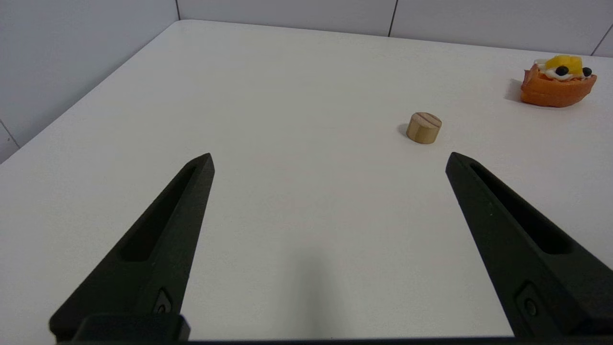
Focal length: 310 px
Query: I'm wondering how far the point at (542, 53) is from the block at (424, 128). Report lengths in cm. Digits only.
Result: 47.4
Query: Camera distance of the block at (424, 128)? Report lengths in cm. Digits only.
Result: 31.7
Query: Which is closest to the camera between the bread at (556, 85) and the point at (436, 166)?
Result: point at (436, 166)
